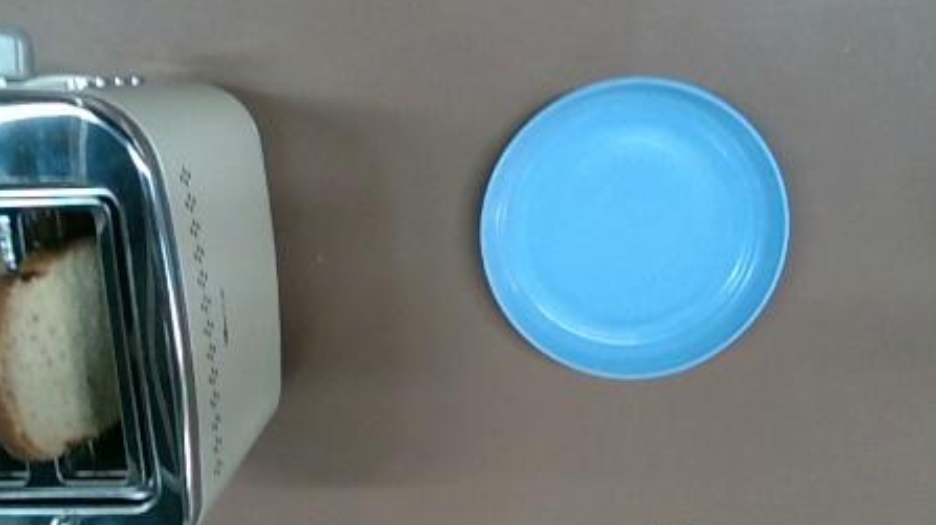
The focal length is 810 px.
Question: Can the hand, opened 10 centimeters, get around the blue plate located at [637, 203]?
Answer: No

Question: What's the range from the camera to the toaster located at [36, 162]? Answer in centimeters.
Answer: About 36.7 centimeters

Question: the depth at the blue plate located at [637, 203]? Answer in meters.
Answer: About 0.538 meters

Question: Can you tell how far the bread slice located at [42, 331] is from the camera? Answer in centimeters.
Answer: About 37.0 centimeters

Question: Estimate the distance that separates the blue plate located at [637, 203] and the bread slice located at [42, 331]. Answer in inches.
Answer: About 14.1 inches

